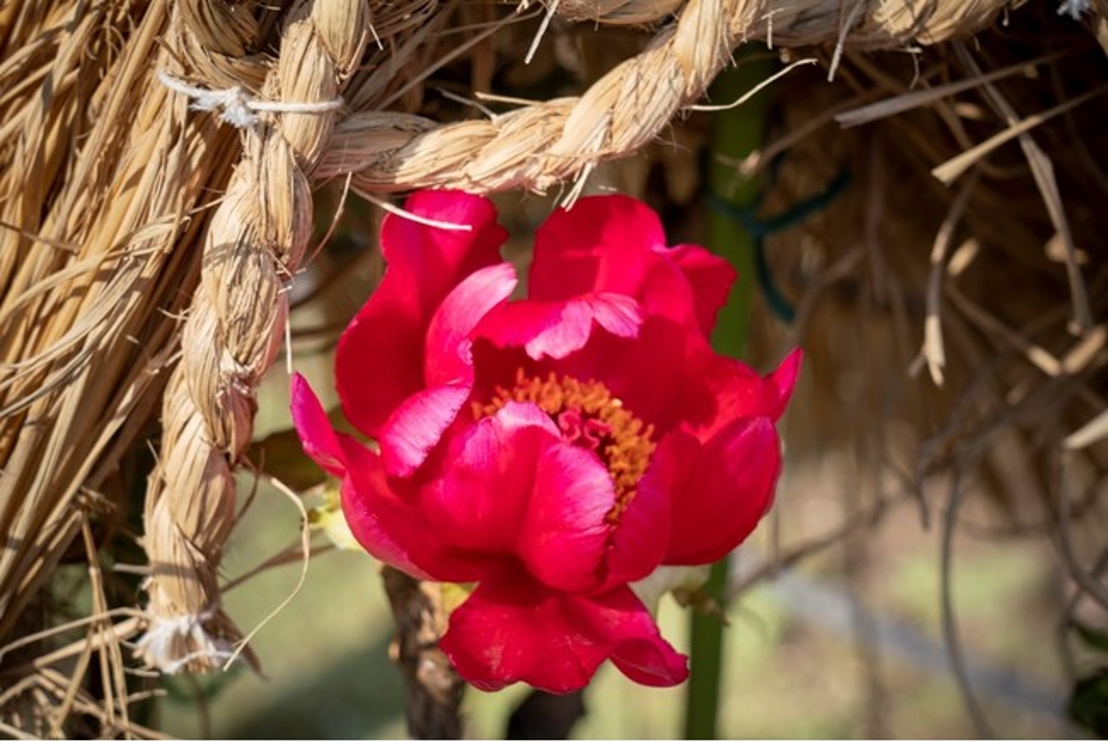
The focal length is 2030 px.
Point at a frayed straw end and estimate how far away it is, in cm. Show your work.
Location: (188, 643)
Edge pixels: (137, 643), (253, 657)
Size in pixels = √((253 - 137)² + (657 - 643)²) = 117 px
Actual size ≈ 3.1 cm
Depth = focal length · actual size / size in pixels = 2030 · 3.1 / 117 = 53.8 cm
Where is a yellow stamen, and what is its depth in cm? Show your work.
Location: (587, 425)
Edge pixels: (515, 376), (645, 466)
Size in pixels = √((645 - 515)² + (466 - 376)²) = 158 px
Actual size ≈ 4.3 cm
Depth = focal length · actual size / size in pixels = 2030 · 4.3 / 158 = 55.2 cm
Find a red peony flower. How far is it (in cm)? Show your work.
Location: (548, 434)
Edge pixels: (483, 198), (633, 679)
Size in pixels = √((633 - 483)² + (679 - 198)²) = 504 px
Actual size ≈ 13.1 cm
Depth = focal length · actual size / size in pixels = 2030 · 13.1 / 504 = 52.8 cm
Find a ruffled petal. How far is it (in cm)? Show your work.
Location: (409, 301)
Edge pixels: (350, 420), (464, 193)
Size in pixels = √((464 - 350)² + (420 - 193)²) = 254 px
Actual size ≈ 6.8 cm
Depth = focal length · actual size / size in pixels = 2030 · 6.8 / 254 = 54.3 cm
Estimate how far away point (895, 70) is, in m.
0.646
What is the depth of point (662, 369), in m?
0.564
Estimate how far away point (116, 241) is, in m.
0.534
